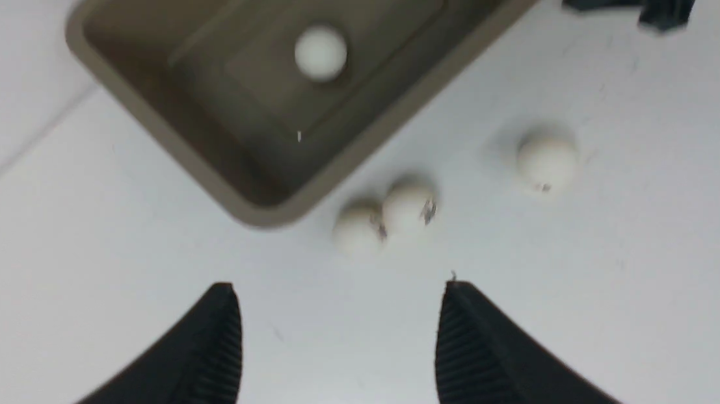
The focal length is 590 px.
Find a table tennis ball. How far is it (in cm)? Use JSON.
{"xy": [321, 44], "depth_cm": 46.8}
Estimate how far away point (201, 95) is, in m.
0.505
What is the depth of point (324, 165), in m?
0.471
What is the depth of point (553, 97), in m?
0.460
